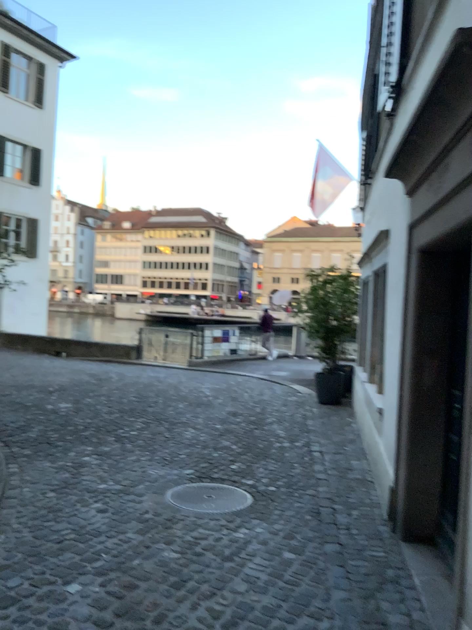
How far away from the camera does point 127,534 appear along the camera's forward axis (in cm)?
341

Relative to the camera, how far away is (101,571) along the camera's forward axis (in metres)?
2.91

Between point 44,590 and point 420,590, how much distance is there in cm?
202

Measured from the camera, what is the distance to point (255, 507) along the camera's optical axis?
4.07 metres

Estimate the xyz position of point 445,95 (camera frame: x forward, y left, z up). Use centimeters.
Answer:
(240, -96, 96)

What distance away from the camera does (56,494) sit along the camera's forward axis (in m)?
3.99

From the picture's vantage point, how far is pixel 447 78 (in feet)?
7.36

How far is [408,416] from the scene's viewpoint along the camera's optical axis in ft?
11.7

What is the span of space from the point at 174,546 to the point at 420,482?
1.65 metres

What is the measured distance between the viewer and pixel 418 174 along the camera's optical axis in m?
3.28

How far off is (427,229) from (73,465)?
3522 mm

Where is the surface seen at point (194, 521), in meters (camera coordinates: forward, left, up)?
(3.70, 0.29, -1.49)

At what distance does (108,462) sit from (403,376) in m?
2.75

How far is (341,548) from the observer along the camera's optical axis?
3428mm

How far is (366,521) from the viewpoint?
3908 mm

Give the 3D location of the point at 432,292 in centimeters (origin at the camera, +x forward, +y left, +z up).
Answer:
(355, -133, 10)
